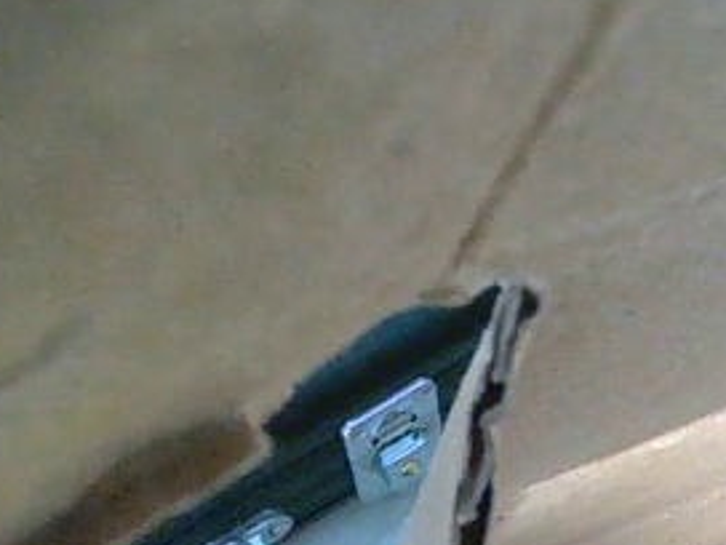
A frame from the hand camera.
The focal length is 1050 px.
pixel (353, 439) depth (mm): 259
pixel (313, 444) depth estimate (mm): 255
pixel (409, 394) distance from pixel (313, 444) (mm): 27
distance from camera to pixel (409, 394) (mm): 259
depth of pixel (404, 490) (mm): 297
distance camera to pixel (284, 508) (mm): 268
